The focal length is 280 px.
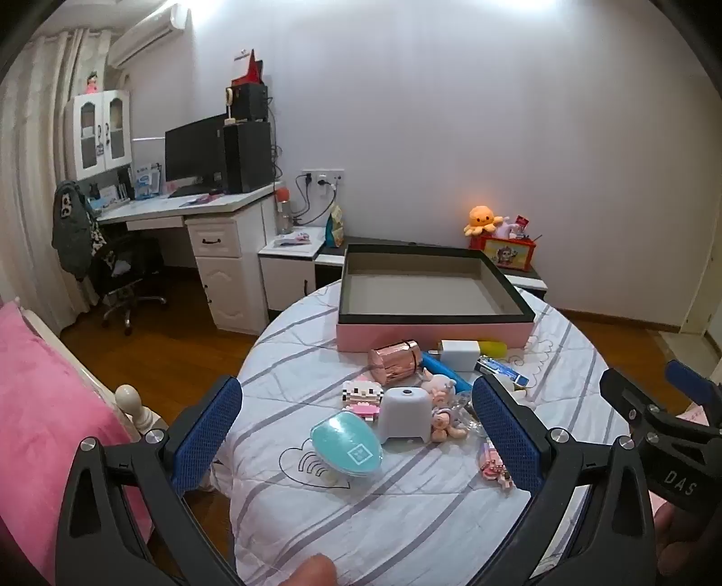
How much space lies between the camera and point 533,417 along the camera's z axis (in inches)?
2.81

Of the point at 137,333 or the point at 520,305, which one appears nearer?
the point at 520,305

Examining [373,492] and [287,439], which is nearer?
[373,492]

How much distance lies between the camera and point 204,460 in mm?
69

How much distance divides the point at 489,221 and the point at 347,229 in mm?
799

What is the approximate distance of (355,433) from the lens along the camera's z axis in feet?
0.732

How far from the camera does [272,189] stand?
4.548ft

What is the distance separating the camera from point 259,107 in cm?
112.2

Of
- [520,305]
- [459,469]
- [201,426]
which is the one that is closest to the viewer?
[201,426]

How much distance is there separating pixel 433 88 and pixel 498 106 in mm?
357

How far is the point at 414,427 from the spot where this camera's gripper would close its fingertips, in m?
0.152

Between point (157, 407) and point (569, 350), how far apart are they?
4.828 ft

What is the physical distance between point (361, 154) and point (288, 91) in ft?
1.883

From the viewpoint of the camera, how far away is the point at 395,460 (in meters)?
0.229

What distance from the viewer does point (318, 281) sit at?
1.386 m

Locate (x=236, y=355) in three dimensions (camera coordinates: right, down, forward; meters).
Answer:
(-0.601, 0.303, 1.315)

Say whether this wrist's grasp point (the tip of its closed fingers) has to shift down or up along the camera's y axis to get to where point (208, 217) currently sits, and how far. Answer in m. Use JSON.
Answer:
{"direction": "up", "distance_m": 0.391}

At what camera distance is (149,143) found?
57.85 inches

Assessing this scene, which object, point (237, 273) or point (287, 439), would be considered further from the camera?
point (237, 273)

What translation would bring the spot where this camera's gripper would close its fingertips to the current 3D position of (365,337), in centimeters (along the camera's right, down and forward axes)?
(1.4, 1.8, 22.0)

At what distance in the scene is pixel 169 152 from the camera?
4.327ft

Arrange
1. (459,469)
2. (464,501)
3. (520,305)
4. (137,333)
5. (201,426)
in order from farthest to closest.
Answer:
1. (137,333)
2. (520,305)
3. (459,469)
4. (464,501)
5. (201,426)

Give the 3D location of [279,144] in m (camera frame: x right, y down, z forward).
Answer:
(-0.427, -0.868, 1.385)

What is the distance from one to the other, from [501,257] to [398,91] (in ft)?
3.330

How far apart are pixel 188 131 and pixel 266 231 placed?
85.7 cm

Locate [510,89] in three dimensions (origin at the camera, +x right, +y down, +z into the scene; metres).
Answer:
(0.821, -1.089, 0.981)

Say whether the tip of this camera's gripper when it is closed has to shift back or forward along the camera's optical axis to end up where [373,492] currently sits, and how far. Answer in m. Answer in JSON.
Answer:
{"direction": "forward", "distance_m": 0.070}
